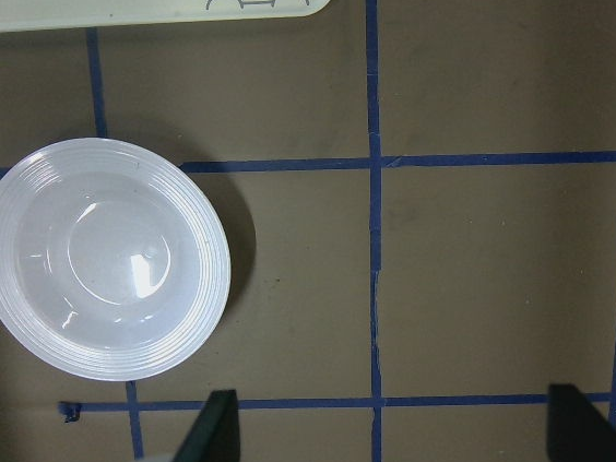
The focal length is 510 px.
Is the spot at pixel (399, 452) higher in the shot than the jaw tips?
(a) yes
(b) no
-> b
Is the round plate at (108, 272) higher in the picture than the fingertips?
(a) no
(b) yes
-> b
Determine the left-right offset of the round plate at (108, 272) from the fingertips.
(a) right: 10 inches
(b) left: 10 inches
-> b
